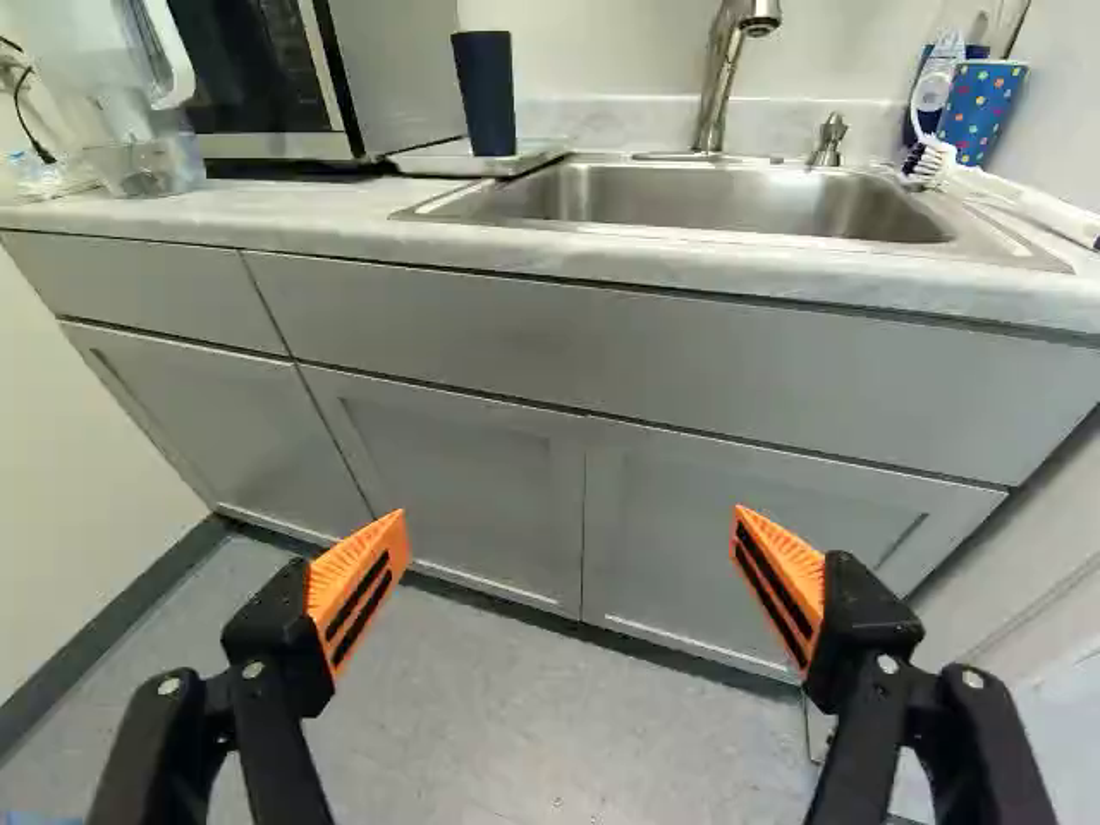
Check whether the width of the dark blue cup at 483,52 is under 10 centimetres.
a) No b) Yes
b)

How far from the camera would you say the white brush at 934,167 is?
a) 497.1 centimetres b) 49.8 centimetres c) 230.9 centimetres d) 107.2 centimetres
b)

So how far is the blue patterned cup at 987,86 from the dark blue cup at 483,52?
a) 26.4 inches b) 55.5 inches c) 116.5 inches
a)

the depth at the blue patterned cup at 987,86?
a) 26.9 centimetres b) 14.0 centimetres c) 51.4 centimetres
c)

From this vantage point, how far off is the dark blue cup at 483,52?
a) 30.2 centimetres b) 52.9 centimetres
b)

